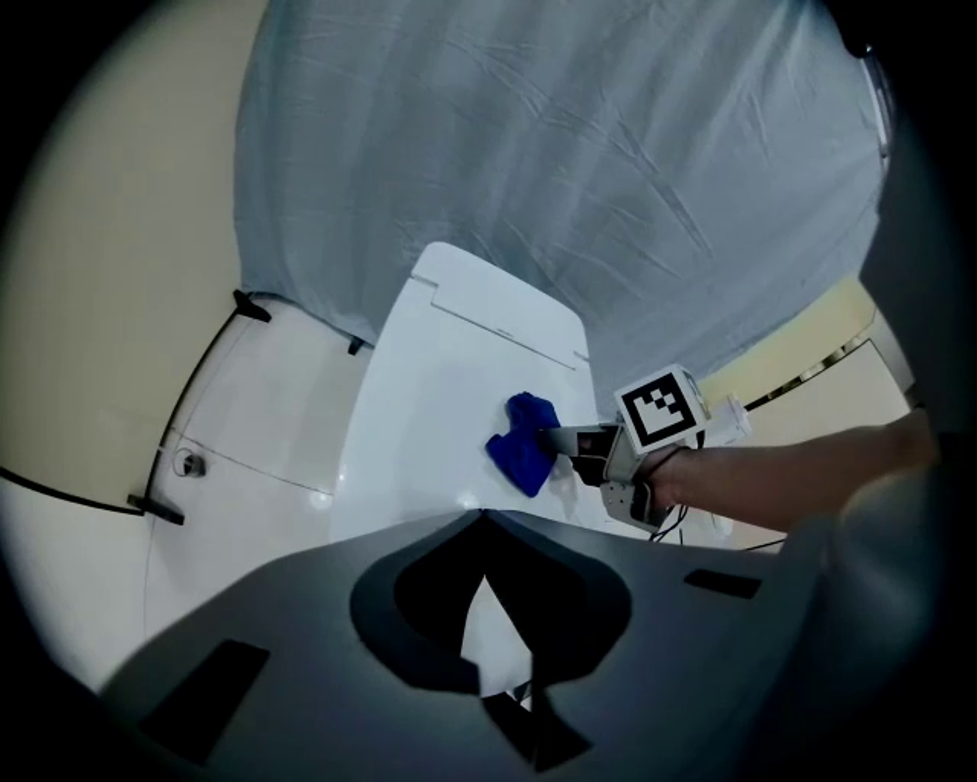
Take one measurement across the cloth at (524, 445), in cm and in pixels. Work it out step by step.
True size ≈ 11.8 cm
Endpoints: (508, 479), (547, 401)
Size in pixels = √((547 − 508)² + (479 − 401)²) = 87 px
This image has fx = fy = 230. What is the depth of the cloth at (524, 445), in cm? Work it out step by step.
Depth = focal length × true size ÷ size in pixels = 230 × 11.8 ÷ 87 = 31.2 cm
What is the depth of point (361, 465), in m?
0.202
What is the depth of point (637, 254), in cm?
46.8
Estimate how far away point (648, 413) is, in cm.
18.4
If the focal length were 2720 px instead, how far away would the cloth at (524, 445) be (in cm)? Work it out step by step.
Depth = focal length × true size ÷ size in pixels = 2720 × 11.8 ÷ 87 = 368.9 cm
